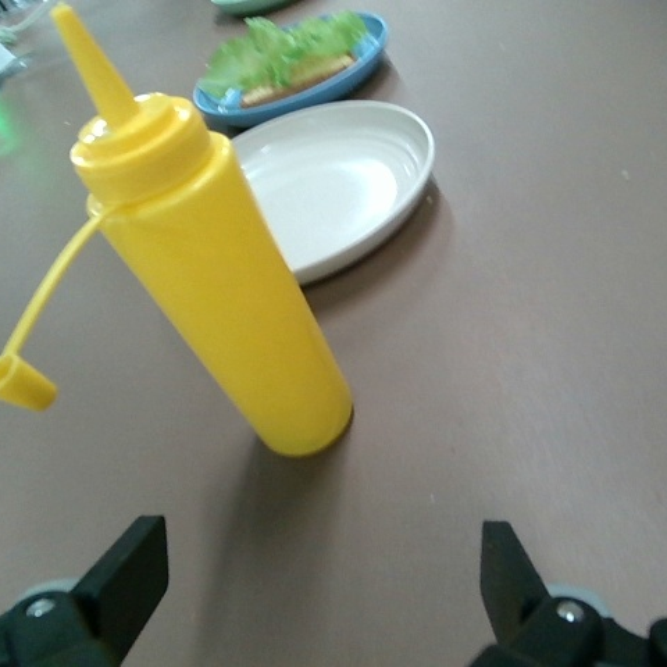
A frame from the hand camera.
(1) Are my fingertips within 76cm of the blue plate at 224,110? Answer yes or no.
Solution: Yes
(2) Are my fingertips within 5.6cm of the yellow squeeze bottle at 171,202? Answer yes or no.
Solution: No
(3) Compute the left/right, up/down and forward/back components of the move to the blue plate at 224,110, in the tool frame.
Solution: 11.7cm to the left / 23.0cm up / 36.6cm forward
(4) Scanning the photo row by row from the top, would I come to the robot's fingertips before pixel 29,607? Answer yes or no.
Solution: Yes
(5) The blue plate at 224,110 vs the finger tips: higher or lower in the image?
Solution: Higher
